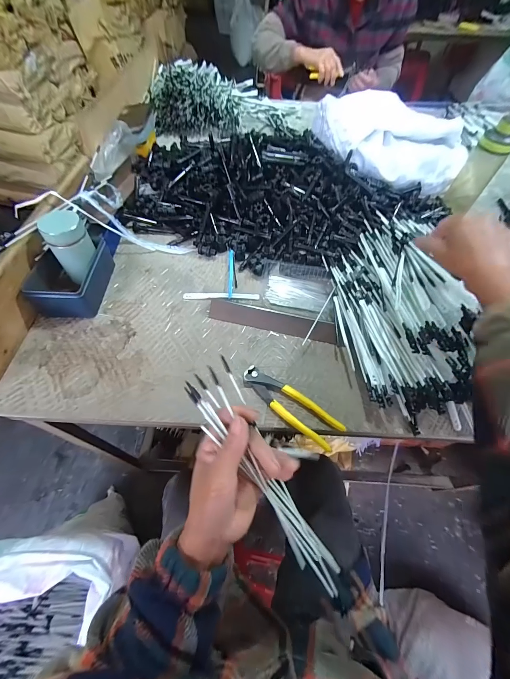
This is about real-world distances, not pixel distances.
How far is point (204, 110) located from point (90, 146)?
0.473m

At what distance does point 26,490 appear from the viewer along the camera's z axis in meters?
1.118

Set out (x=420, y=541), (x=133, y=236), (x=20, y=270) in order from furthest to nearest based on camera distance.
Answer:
(x=420, y=541) > (x=133, y=236) > (x=20, y=270)

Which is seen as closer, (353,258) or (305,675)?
(305,675)

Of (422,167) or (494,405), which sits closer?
(494,405)

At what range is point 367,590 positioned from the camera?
0.462 metres

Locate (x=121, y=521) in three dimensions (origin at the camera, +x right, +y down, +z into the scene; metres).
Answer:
(-0.485, 0.662, 1.010)

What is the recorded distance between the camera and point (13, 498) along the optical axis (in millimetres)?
1128

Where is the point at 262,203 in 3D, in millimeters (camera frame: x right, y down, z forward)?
(17, -304, 635)

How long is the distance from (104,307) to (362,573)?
0.653 metres

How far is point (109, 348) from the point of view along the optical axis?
472 mm

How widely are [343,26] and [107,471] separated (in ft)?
6.502

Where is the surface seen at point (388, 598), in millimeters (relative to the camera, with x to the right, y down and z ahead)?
(424, 827, 883)

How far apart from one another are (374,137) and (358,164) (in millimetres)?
66

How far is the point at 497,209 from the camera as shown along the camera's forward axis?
77.1 centimetres

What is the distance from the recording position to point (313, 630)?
36.1 centimetres

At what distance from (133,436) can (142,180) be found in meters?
0.999

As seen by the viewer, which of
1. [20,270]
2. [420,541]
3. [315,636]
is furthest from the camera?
[420,541]

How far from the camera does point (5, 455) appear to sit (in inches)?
47.66

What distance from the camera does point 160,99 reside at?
904mm

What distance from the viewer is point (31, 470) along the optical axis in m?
1.134

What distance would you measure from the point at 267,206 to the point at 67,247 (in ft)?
1.335

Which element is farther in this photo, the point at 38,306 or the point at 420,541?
the point at 420,541
